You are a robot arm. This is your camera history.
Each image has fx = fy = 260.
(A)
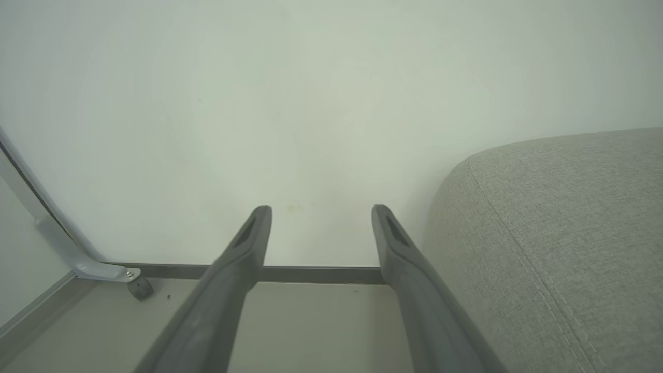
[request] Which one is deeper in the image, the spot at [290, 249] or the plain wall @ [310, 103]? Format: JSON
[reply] {"value": "spot at [290, 249]"}
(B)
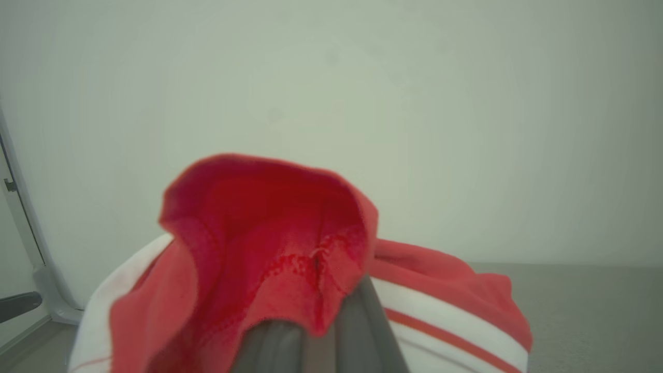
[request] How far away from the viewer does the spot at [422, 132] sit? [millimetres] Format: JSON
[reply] {"value_mm": 537}
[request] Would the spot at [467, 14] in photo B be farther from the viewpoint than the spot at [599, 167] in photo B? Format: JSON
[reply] {"value": false}
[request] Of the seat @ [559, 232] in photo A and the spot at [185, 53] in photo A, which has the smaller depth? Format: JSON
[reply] {"value": "seat @ [559, 232] in photo A"}
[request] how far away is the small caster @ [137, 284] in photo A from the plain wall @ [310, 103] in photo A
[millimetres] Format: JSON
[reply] {"value_mm": 599}
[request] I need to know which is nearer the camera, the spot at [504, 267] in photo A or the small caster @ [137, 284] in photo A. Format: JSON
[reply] {"value": "spot at [504, 267] in photo A"}
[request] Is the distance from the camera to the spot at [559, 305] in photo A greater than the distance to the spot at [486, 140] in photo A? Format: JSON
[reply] {"value": false}
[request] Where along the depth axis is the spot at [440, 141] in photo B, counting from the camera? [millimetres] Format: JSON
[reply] {"value_mm": 540}
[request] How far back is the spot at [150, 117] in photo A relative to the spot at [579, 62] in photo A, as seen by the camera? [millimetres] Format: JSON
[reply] {"value_mm": 138}
